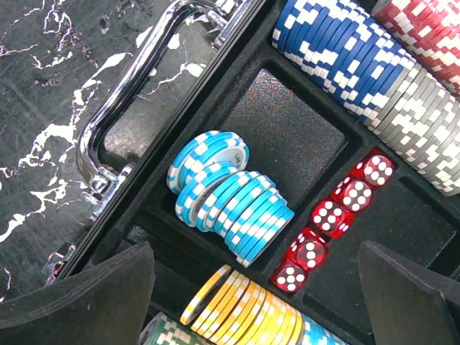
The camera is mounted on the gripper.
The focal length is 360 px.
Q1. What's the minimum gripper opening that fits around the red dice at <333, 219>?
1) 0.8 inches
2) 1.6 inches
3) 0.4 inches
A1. 1) 0.8 inches

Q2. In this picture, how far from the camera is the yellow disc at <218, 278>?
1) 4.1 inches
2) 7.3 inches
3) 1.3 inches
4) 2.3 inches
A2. 2) 7.3 inches

